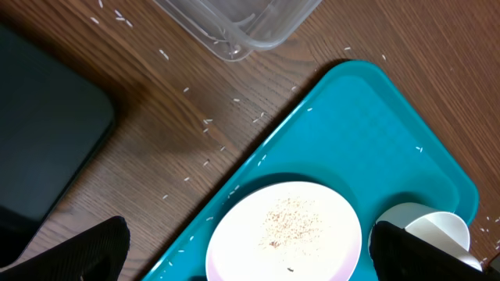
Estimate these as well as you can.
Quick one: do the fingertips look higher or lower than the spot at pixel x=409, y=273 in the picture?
Higher
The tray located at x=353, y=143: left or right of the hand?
right
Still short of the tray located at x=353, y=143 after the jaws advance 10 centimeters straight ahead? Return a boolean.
True
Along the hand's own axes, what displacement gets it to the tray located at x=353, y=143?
Right 12.1 centimeters, down 6.1 centimeters and forward 19.5 centimeters
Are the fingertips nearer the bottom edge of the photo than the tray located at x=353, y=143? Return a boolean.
True
